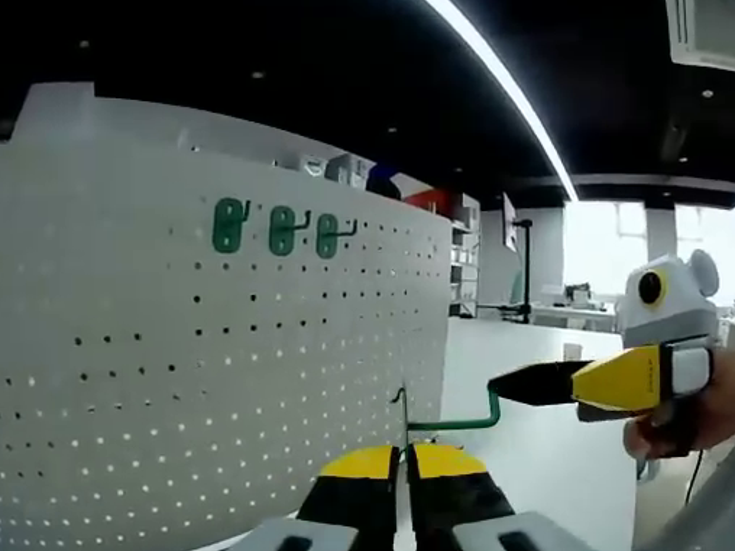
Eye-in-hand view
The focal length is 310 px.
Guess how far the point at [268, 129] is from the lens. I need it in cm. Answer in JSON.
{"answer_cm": 273.7}
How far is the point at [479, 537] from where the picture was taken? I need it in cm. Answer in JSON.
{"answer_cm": 4.2}
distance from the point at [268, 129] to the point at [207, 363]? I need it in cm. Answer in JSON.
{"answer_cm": 308.8}
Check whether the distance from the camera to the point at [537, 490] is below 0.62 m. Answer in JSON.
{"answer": true}
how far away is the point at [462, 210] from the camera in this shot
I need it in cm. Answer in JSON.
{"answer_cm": 468.5}
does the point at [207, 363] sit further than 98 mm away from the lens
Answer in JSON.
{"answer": true}
